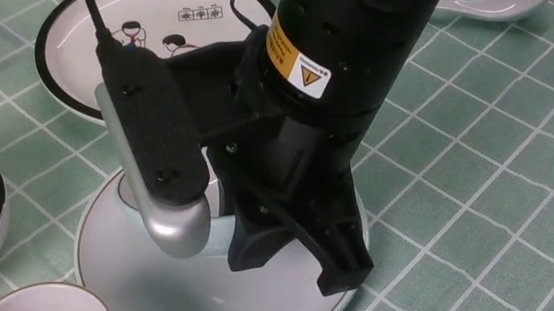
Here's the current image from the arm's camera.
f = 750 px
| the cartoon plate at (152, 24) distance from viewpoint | 0.63 m. |
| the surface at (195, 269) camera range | 0.47 m. |
